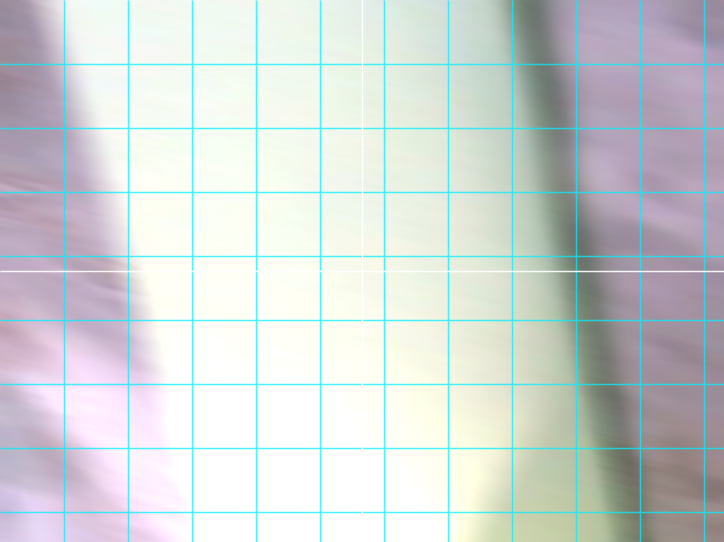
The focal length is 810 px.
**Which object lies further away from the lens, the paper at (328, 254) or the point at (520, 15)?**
the paper at (328, 254)

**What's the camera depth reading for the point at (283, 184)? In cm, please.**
9.9 cm

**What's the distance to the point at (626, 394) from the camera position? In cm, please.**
6.5 cm

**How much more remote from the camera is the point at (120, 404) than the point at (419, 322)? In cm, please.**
8.8 cm

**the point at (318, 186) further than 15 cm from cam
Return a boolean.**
false

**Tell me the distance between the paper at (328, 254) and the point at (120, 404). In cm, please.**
9.6 cm

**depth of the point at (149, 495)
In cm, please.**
17.4 cm

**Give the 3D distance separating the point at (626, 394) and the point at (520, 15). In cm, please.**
3.2 cm

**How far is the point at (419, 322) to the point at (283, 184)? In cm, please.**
2.6 cm

